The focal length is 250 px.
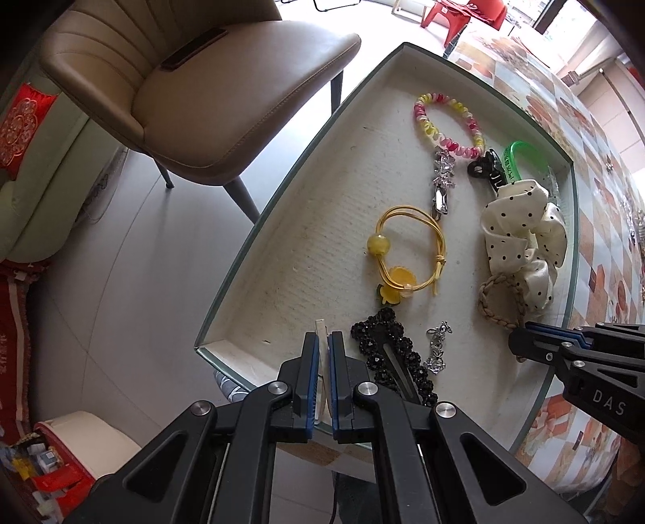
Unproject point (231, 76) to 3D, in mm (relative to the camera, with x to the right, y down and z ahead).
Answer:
(-164, -348, 308)

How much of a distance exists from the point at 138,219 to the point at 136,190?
140mm

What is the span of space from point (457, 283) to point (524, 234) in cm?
5.7

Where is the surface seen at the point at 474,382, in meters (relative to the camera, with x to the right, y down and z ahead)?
(0.102, 0.073, 0.136)

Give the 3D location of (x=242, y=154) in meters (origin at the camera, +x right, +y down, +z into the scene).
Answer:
(-0.120, -0.174, 0.312)

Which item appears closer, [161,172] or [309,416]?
[309,416]

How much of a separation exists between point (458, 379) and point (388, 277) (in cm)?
8.5

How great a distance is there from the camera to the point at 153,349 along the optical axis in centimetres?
67.3

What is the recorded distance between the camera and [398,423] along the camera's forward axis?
60 millimetres

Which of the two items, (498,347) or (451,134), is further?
(451,134)

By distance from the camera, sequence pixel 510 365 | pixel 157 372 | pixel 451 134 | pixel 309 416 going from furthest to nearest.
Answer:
1. pixel 157 372
2. pixel 451 134
3. pixel 510 365
4. pixel 309 416

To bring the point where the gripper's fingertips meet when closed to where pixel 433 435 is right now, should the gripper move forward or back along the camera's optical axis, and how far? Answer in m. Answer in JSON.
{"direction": "back", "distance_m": 0.072}

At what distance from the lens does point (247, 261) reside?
0.437ft

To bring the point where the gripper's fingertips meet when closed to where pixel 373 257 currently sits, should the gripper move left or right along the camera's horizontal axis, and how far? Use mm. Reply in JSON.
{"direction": "right", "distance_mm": 28}

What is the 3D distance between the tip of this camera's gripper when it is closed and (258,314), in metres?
0.042

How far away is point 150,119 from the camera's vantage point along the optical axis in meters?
0.303

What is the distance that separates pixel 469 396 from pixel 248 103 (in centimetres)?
44.0

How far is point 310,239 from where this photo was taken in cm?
14.6

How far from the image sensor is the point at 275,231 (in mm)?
142

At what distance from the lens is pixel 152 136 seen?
0.300 meters

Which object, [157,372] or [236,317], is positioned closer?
[236,317]

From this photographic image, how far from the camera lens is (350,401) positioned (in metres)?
0.074

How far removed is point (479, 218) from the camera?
0.151 m

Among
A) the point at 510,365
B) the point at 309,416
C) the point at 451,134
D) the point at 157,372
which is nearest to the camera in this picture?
the point at 309,416

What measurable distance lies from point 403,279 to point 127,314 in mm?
947

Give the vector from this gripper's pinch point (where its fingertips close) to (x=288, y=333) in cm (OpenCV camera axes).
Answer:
(-2.1, -0.2, 0.8)

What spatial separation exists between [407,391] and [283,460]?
0.759 metres
